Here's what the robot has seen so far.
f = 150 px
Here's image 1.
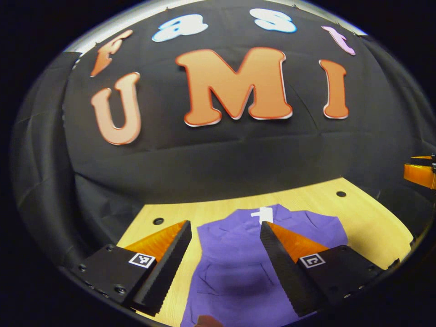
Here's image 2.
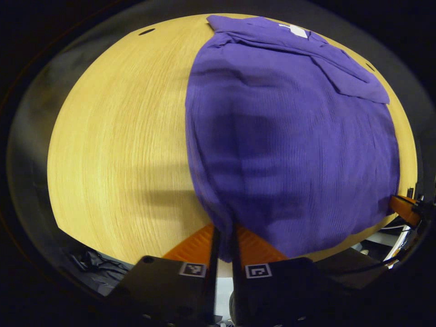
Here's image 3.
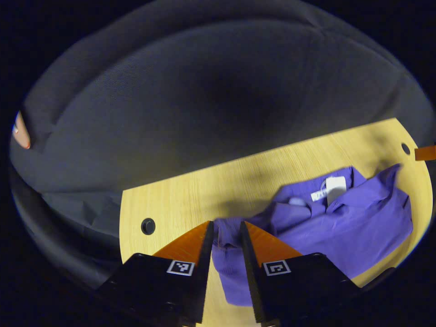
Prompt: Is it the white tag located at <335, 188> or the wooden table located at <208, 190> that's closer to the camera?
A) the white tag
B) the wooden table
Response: A

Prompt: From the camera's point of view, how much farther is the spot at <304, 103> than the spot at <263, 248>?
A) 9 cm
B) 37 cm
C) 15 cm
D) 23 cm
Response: A

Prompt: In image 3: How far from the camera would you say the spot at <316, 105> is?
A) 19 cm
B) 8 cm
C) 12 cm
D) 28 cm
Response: A

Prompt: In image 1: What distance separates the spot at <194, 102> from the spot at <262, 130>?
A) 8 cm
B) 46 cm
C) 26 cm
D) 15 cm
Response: C

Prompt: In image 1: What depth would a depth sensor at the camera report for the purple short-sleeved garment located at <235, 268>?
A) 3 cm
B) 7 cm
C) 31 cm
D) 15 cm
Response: C

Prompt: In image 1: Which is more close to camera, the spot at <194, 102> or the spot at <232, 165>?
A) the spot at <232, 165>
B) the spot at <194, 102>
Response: B

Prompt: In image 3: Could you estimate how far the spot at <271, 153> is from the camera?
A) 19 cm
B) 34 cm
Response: B

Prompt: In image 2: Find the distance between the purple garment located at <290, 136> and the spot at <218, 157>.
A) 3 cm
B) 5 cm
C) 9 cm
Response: C

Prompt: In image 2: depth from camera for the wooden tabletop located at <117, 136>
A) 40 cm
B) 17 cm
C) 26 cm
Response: B

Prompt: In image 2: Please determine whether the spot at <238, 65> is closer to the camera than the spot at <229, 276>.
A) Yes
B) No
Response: B

